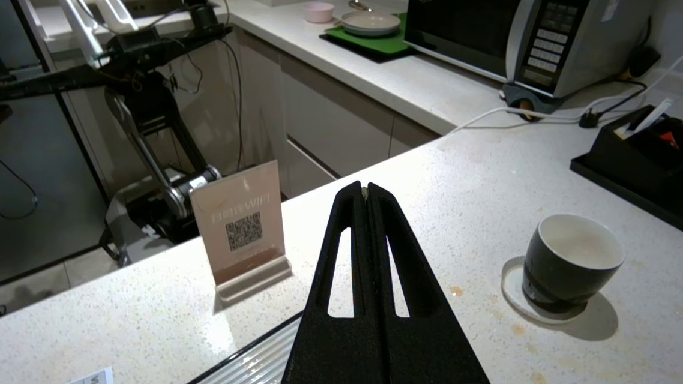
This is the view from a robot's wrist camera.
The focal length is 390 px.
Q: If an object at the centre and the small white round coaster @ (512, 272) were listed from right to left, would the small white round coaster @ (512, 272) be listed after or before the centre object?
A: before
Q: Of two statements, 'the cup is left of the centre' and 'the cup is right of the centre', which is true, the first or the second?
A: the second
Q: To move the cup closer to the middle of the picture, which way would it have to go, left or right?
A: left
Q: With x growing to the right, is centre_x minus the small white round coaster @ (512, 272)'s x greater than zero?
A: no
